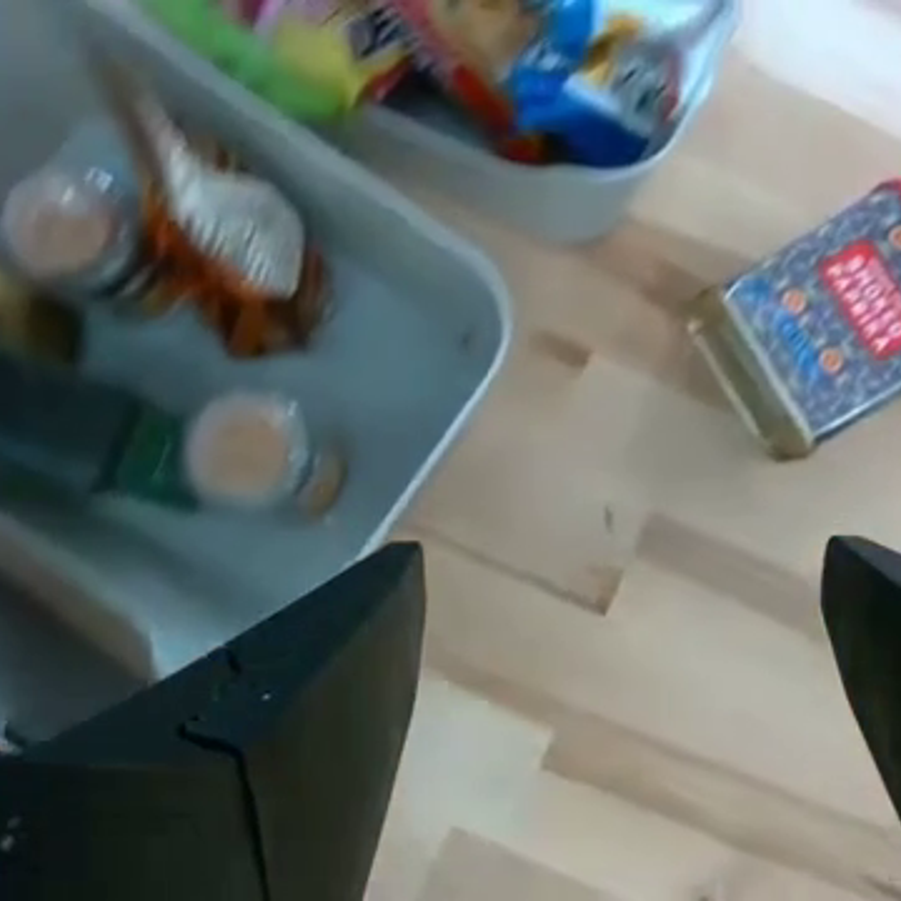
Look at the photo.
In the left-right direction, the small red-and-blue tin at column 847, row 316 is displaced from the claw by 8.4 cm to the right.
The forward distance from the fingertips along the gripper's axis to the small red-and-blue tin at column 847, row 316 is 17.6 cm.
